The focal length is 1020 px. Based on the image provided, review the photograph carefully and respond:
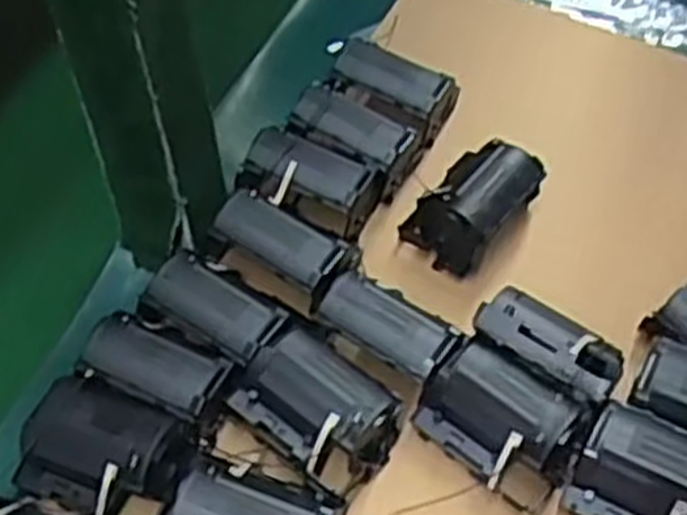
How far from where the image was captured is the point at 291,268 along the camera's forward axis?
494 mm

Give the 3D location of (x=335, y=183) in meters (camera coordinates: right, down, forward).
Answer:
(-0.004, -0.038, 0.521)

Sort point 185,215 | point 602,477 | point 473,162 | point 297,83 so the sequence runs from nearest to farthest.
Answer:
point 602,477 → point 185,215 → point 473,162 → point 297,83

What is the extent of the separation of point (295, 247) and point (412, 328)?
7.2cm

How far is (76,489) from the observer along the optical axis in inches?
17.62

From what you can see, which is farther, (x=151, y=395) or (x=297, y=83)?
(x=297, y=83)

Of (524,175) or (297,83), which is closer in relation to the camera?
(524,175)

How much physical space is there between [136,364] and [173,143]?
4.00 inches

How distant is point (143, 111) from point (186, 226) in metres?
0.076

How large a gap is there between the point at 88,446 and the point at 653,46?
0.415 m

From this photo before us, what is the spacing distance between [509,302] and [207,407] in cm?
14.8

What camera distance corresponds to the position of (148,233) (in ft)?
1.672

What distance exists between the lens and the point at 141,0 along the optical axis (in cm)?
40.3

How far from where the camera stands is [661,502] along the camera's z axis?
43.1cm

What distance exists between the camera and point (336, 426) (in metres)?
0.442

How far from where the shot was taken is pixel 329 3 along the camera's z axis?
0.667 metres

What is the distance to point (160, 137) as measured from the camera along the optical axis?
45.6cm

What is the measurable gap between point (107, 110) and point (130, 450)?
0.486ft

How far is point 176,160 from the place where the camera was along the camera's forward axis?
0.474 meters

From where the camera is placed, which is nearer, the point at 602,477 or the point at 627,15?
the point at 602,477

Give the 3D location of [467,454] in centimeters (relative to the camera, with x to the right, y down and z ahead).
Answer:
(5.6, 8.9, 46.0)

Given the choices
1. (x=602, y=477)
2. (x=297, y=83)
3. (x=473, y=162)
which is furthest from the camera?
(x=297, y=83)

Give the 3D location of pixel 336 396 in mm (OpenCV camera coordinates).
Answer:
(-3, 61, 448)
